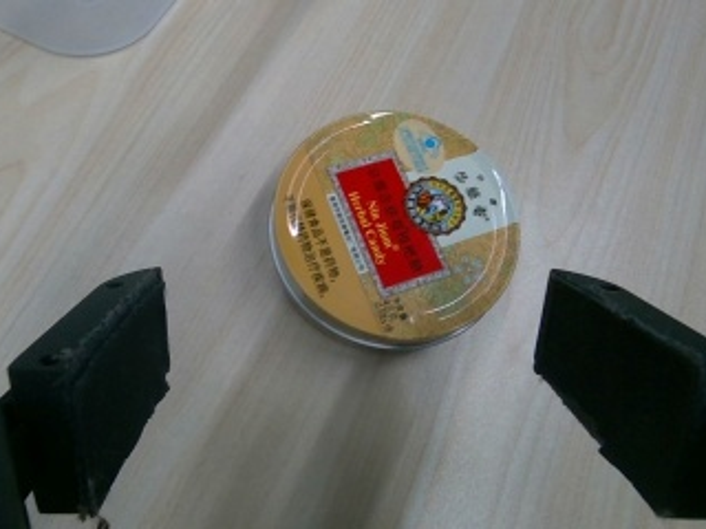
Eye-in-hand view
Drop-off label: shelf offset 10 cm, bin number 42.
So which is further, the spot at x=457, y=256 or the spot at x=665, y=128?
Probably the spot at x=665, y=128.
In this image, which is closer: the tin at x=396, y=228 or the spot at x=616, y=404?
Looks like the spot at x=616, y=404.
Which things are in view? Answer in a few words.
Round candy tin, two black gripper jaws, wood-grain surface, part of a pale grey object
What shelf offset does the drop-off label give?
The shelf offset is 10 cm.
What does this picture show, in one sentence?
A round gold tin of herbal candy with a red label sits on a pale wood-grain surface between two black gripper jaws.
